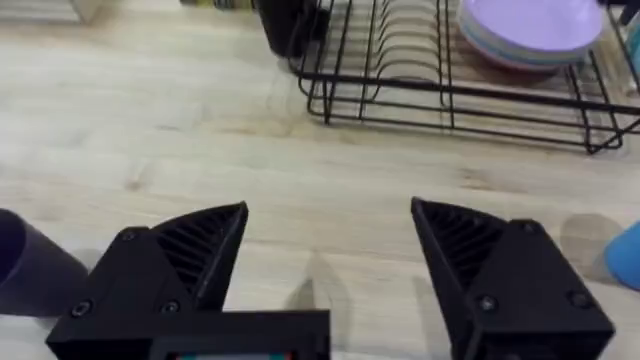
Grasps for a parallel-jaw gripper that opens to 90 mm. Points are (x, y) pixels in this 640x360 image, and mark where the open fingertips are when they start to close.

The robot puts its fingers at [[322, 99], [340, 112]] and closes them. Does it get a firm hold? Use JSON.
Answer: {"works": true}

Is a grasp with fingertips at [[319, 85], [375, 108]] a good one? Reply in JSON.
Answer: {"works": false, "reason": "blocked"}

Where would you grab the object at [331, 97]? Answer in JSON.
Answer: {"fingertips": [[311, 104], [341, 112]]}

